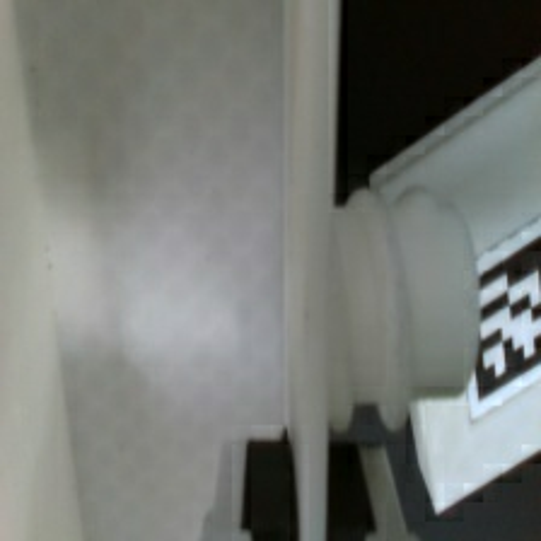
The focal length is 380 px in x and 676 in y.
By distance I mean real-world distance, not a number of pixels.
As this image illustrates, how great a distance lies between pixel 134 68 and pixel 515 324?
0.096 meters

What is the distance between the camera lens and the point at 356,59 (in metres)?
0.089

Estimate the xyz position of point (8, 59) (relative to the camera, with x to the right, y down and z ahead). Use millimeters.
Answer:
(-57, -25, 82)

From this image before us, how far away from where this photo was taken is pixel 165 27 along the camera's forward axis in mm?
85

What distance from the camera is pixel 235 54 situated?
87 mm

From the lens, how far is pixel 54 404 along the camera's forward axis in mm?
97

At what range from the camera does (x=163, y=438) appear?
10.6cm

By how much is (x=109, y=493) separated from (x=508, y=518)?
12.2 centimetres

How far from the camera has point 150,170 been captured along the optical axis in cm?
9.1

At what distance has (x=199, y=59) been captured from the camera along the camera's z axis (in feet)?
0.285

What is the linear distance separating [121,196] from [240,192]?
0.093 ft

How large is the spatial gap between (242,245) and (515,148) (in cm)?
6.4

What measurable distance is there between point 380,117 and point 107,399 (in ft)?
0.268

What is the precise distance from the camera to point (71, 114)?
0.288ft

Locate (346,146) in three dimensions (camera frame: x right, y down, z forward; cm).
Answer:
(1.8, -1.6, 9.3)

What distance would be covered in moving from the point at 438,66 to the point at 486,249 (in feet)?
0.087

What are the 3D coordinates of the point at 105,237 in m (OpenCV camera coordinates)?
(-0.042, -0.004, 0.094)

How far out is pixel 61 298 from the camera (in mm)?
96
